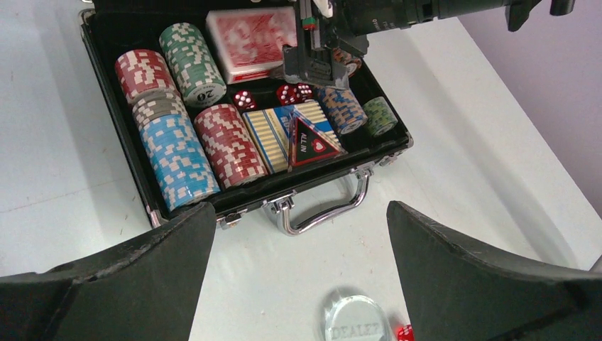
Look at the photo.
Query: How far is the case @ (124, 25) from where the fingertips are in millimetres?
Result: 242
Query: How far is the silver handle @ (282, 204) from where the fingertips are in millimetres?
Result: 110
